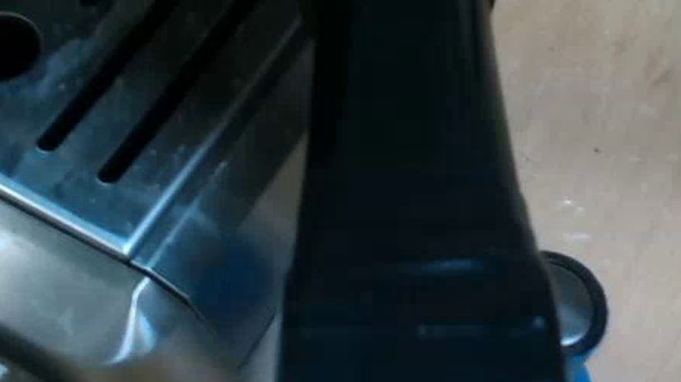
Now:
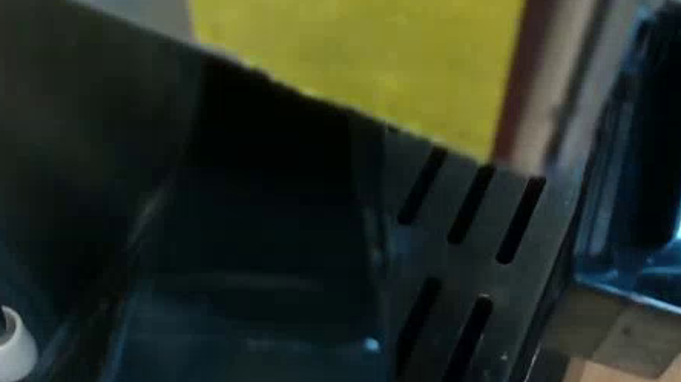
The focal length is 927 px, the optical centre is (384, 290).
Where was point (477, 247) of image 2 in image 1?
out of view
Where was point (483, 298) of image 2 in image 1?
out of view
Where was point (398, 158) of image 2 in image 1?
out of view
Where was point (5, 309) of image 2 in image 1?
out of view
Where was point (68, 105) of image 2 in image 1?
out of view
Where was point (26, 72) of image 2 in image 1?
out of view
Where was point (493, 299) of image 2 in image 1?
out of view
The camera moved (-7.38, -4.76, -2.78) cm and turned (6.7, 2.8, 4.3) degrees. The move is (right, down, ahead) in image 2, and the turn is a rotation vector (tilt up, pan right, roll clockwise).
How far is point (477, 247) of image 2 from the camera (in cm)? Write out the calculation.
In image 1: out of view, so can't triangulate
Depth by eye ~ 26.8 cm
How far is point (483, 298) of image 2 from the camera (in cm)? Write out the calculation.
In image 1: out of view, so can't triangulate
Depth by eye ~ 26.0 cm
